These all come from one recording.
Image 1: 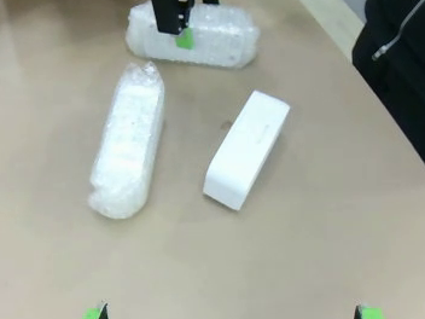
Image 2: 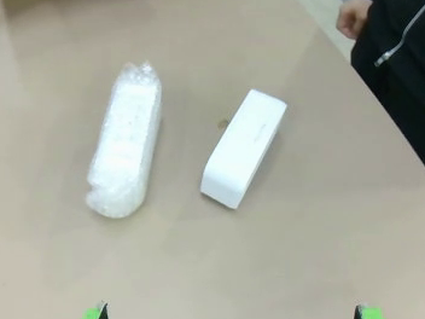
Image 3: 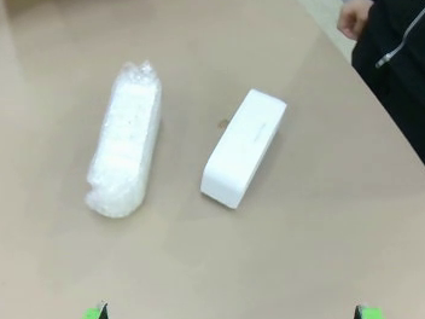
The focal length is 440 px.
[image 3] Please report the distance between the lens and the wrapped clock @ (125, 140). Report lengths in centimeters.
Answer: The camera is 45.5cm from the wrapped clock @ (125, 140).
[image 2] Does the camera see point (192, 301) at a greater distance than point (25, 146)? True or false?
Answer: False
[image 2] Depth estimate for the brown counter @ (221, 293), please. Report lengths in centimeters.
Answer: The brown counter @ (221, 293) sits about 46.2cm away.
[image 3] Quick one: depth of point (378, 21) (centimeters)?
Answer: Estimated at 72.7cm.
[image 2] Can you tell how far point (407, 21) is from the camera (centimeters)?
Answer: About 65.4cm.
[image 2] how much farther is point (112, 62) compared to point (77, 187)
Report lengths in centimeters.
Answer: 10.3cm, approximately.
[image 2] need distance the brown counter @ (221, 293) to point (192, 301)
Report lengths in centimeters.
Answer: 3.3cm or so.
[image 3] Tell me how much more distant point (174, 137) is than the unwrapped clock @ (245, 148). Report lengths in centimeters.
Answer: 8.1cm, approximately.
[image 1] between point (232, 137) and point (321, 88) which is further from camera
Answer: Point (321, 88), by depth.
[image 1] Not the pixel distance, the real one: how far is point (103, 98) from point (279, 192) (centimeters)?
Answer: approx 26.3cm
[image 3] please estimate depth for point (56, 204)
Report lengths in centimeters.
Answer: Looks like 49.3cm.
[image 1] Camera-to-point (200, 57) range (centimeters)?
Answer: It's about 60.2cm away.
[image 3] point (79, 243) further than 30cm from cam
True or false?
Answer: True
